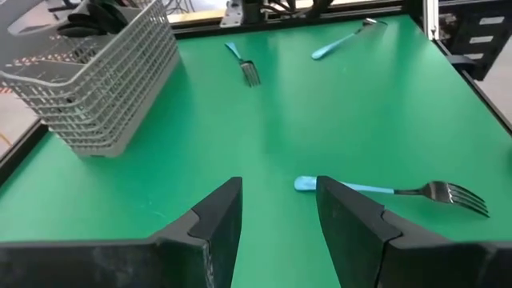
1. Rotating the picture 90 degrees counterclockwise, which would sit farther right, the fork seen at x=248, y=66 or the light blue handle seen at x=305, y=183? Answer in JSON.
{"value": "the light blue handle"}
2. Suppose the fork seen at x=248, y=66 and the light blue handle seen at x=305, y=183 were aligned directly in front of the lens, one behind the other. Which would hide the other, the fork seen at x=248, y=66 or the light blue handle seen at x=305, y=183? Answer in JSON.
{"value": "the light blue handle"}
3. In a re-render with exponential distance fog, which would show weaker contrast, the light blue handle seen at x=305, y=183 or the fork seen at x=248, y=66? Answer in JSON.
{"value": "the fork"}
4. Using the usual image convention with the origin at the top-left corner, which has a greater row index: the light blue handle seen at x=305, y=183 or the fork seen at x=248, y=66? Answer in JSON.
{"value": "the light blue handle"}
